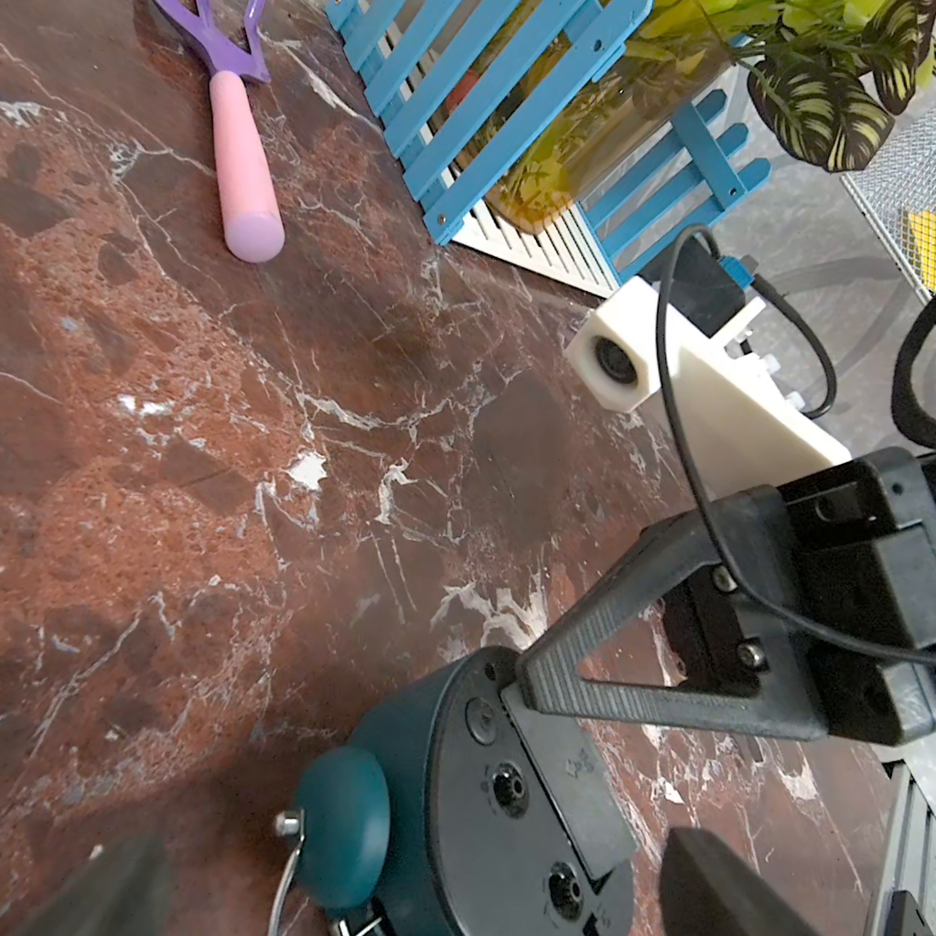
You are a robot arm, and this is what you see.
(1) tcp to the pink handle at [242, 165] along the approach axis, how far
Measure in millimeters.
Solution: 248 mm
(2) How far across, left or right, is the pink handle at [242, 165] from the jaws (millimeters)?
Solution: Left: 75 mm
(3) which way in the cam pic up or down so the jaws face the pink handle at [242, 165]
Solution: Up
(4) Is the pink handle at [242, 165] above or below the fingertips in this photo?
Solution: Above
